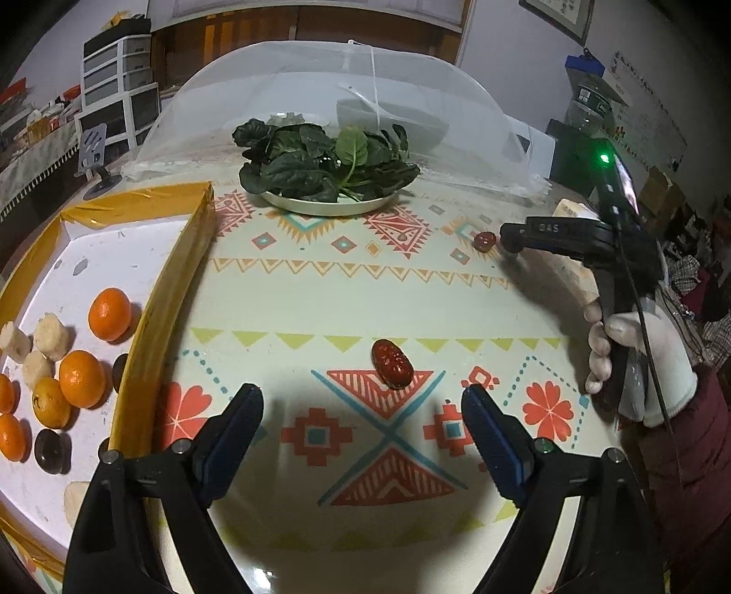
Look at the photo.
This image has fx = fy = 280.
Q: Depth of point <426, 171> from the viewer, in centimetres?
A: 37.3 cm
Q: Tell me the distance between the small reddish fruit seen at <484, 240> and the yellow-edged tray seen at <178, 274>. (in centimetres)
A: 27.5 cm
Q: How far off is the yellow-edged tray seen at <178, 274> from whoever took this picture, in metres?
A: 0.156 m
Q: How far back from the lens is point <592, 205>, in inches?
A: 23.1 in
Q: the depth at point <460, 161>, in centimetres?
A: 36.8 cm
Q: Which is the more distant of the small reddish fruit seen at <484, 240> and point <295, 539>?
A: the small reddish fruit seen at <484, 240>
